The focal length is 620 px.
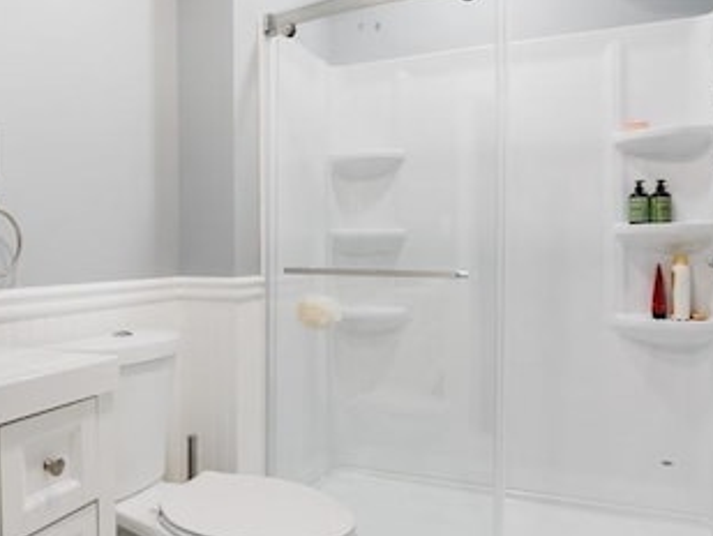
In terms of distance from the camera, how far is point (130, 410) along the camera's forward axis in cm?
151

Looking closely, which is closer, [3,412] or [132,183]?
[3,412]

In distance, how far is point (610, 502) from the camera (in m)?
2.60

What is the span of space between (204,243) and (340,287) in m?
0.51

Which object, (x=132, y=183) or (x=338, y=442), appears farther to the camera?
(x=338, y=442)

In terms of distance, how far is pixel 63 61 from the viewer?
5.14ft

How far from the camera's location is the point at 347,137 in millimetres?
2255

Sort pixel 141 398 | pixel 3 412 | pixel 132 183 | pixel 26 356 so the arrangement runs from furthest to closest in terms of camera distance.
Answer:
pixel 132 183 → pixel 141 398 → pixel 26 356 → pixel 3 412

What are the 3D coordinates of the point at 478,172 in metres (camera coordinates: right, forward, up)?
(0.37, 2.06, 0.31)

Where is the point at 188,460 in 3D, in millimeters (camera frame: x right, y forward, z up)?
(-568, 2002, -635)

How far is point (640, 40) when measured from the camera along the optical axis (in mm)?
2504

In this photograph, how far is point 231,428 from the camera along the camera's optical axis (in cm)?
200

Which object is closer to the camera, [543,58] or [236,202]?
[236,202]

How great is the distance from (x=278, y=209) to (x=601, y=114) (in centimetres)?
131

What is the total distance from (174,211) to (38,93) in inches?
25.0

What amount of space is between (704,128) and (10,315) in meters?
2.32

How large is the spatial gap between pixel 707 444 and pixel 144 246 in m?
2.17

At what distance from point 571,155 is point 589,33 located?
47cm

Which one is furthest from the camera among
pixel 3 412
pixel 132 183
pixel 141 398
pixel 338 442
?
pixel 338 442

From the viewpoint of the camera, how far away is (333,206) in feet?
7.36

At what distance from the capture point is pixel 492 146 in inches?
80.4

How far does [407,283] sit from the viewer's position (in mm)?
2161

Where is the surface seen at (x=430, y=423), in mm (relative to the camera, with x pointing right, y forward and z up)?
(231, 2198, -530)
